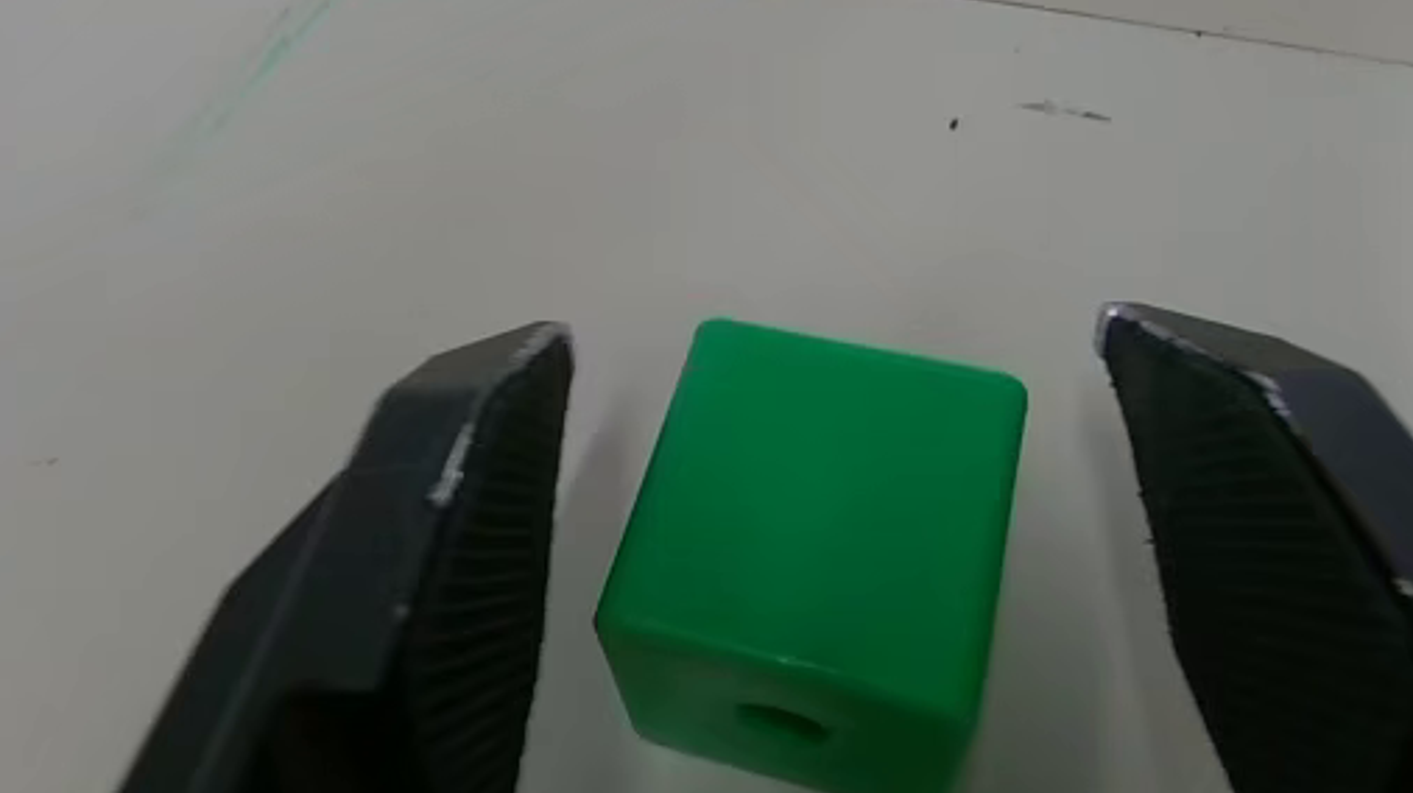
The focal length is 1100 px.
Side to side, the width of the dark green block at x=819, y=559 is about 3 centimetres.
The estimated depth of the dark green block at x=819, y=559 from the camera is 8 centimetres.
